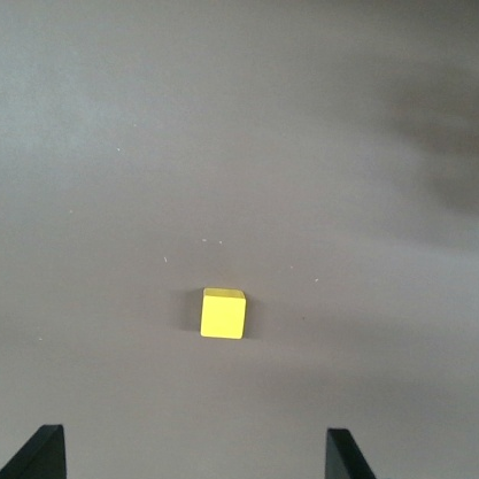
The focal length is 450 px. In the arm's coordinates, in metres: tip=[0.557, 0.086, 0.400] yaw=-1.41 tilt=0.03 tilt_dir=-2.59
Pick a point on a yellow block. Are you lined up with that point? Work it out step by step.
Yellow block: at (224, 304)
Spot straight below the gripper: (213, 277)
Offset right in the image: about 0.013 m
Offset up in the image: about -0.025 m
Image right, in the arm's axes = (cos(yaw), sin(yaw)) = (cos(-1.41), sin(-1.41)) = (0.160, -0.987)
Image up, in the arm's axes = (-sin(yaw), cos(yaw)) = (0.987, 0.160)
Move = offset right * image right + offset up * image up = 0.013 * (0.160, -0.987) + (-0.025) * (0.987, 0.160) = (-0.023, -0.017) m
Target = tip + move = (0.557, 0.086) + (-0.023, -0.017) = (0.534, 0.069) m
Length of the move = sqrt((-0.023)^2 + (-0.017)^2) = 0.029 m
Lined up (within 0.02 m)? 0.029 >= 0.02, so no
